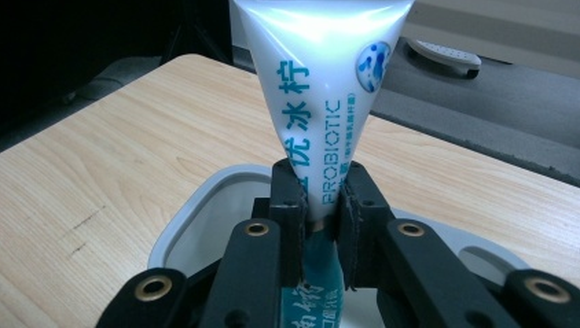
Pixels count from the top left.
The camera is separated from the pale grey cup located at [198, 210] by 0.143 metres.
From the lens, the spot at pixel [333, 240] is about 0.095 metres away.
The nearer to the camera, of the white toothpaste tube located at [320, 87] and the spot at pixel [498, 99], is the white toothpaste tube located at [320, 87].
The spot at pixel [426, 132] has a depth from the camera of 1.287 metres.
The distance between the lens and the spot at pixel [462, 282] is 0.054 metres.
